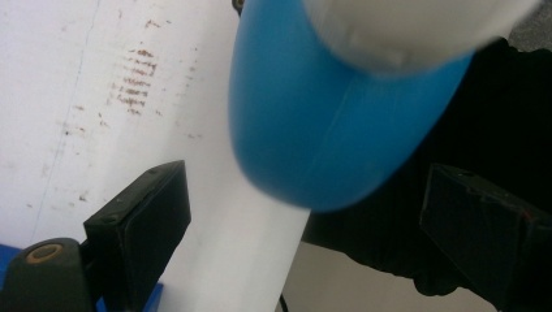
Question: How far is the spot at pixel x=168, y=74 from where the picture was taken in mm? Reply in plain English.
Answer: Seen from the camera, the spot at pixel x=168, y=74 lies at a depth of 319 mm.

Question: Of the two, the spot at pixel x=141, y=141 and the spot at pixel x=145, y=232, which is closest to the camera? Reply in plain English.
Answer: Of the two, the spot at pixel x=141, y=141 and the spot at pixel x=145, y=232, the one nearest the camera is the spot at pixel x=145, y=232.

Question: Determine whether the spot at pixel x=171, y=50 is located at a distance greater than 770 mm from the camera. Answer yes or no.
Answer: No.

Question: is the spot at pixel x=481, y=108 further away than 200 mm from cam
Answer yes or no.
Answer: Yes.

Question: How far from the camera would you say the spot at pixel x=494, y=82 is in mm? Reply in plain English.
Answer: The distance from the camera to the spot at pixel x=494, y=82 is 378 mm.

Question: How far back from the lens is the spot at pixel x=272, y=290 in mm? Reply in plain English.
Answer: From where the picture was taken, the spot at pixel x=272, y=290 is about 350 mm away.

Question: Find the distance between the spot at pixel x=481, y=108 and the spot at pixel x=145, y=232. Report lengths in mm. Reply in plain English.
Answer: Measured in 3D, the distance from the spot at pixel x=481, y=108 to the spot at pixel x=145, y=232 is 442 mm.

